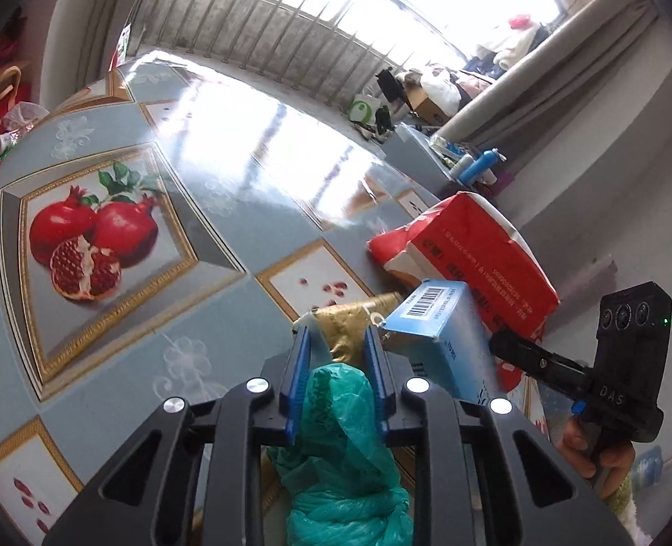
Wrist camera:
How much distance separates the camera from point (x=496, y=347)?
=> 158 mm
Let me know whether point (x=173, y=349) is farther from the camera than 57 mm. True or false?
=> True
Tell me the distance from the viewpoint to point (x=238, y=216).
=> 173 mm
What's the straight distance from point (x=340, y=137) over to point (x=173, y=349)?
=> 323 mm
